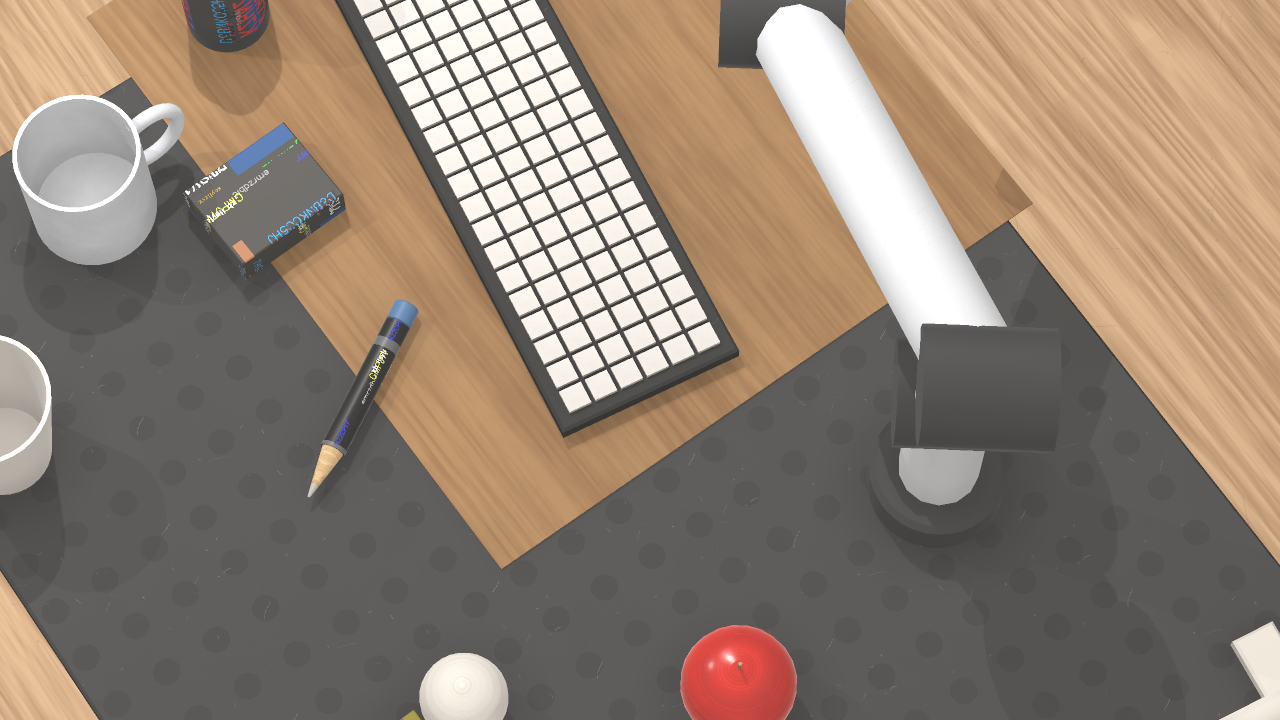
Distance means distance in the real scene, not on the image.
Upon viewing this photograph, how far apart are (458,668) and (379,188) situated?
36.2cm

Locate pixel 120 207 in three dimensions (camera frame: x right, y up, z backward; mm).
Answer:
(-340, 100, -2496)

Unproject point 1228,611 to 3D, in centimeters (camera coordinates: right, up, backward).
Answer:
(38.2, -16.3, -247.3)

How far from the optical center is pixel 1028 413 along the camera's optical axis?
2.051 meters

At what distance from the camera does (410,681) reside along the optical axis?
8.057 ft

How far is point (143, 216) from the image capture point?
100.02 inches

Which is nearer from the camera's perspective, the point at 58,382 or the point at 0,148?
the point at 58,382

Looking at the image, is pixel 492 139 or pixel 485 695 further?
pixel 492 139

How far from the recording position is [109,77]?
3.305 metres

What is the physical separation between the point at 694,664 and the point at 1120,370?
0.365 m

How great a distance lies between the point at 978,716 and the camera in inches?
96.36

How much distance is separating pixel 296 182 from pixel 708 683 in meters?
0.452

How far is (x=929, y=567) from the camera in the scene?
8.148ft

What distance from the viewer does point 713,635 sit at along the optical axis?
2.409m

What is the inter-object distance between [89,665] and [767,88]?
603 millimetres

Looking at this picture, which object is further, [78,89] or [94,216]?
[78,89]

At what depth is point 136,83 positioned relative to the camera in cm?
260.7
